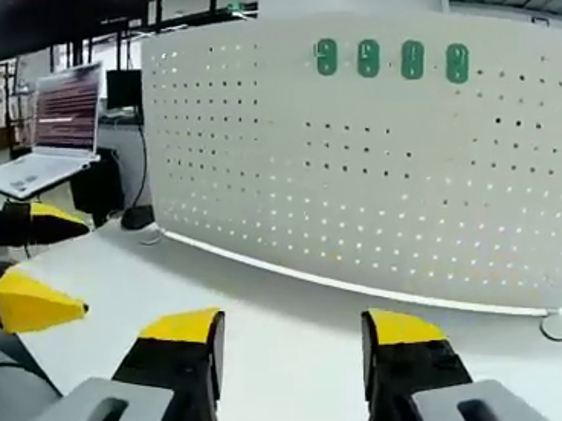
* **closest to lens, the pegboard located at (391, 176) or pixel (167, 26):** the pegboard located at (391, 176)
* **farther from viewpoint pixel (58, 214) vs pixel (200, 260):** pixel (200, 260)
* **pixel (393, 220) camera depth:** 15.3 inches
